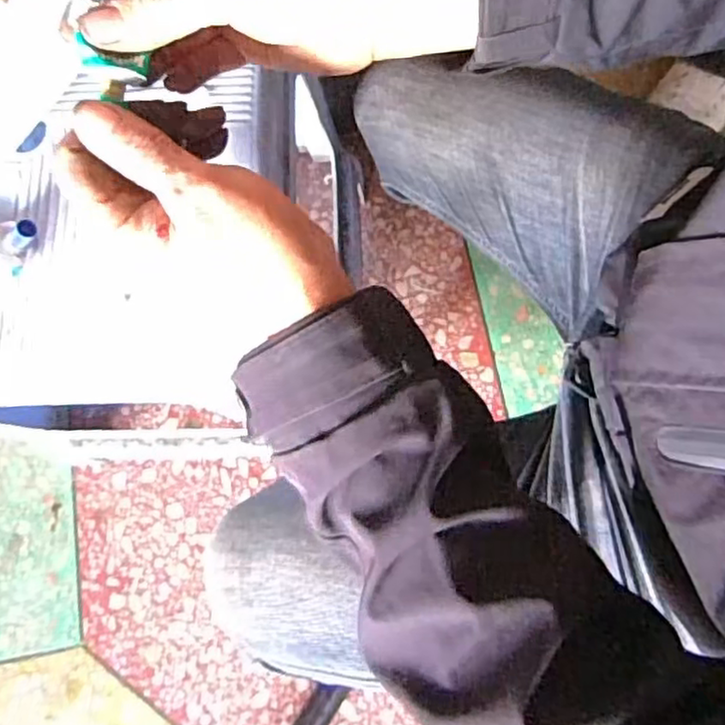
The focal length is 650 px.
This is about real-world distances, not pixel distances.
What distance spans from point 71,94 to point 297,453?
9.92 inches

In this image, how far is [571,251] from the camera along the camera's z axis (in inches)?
20.33

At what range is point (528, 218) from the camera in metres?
0.532

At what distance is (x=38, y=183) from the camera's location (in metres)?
0.350

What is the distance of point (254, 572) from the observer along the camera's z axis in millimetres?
508

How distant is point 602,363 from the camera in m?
0.443

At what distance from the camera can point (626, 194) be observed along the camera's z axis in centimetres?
48.9

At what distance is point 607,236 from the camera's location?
49.8 cm

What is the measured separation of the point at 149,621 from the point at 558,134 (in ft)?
2.144

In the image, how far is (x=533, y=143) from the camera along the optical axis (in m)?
0.510

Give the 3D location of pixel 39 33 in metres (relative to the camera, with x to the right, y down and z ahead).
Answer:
(-0.181, -0.186, 0.334)

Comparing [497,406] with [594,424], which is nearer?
[594,424]

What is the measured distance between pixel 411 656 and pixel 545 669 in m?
0.051

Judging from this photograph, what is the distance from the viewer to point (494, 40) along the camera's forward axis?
10.86 inches

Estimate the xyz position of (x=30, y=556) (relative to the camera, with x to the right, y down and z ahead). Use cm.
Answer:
(-37.5, 20.5, 76.7)

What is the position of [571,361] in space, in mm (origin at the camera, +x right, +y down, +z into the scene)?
(148, -8, 475)

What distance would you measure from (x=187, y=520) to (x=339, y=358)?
1.881 ft

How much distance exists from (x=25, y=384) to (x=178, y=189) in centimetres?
18.4

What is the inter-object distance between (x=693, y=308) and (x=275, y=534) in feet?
1.164
